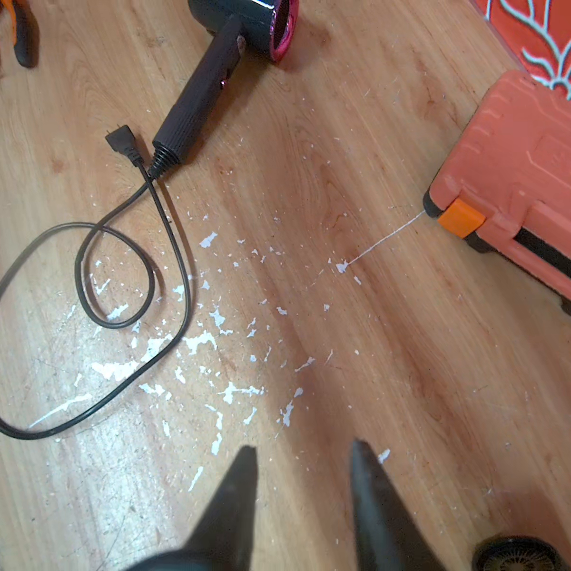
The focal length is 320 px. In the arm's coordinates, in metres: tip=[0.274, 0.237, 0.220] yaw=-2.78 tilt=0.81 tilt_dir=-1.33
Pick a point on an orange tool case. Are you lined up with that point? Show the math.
Orange tool case: at (570, 162)
Where the gripper would land, going straight down: (278, 420)
Offset right in the picture ~ 0.294 m
Offset up in the picture ~ 0.238 m
Picture right, in the arm's axes = (cos(yaw), sin(yaw)) = (cos(-2.78), sin(-2.78)) = (-0.935, -0.354)
Picture up, in the arm's axes = (-sin(yaw), cos(yaw)) = (0.354, -0.935)
Move = offset right * picture right + offset up * picture up = 0.294 * (-0.935, -0.354) + 0.238 * (0.354, -0.935) = (-0.191, -0.327) m
Target = tip + move = (0.274, 0.237) + (-0.191, -0.327) = (0.083, -0.090) m
Distance to move = sqrt((-0.191)**2 + (-0.327)**2) = 0.379 m
Lined up (within 0.02 m)? 0.379 >= 0.02, so no
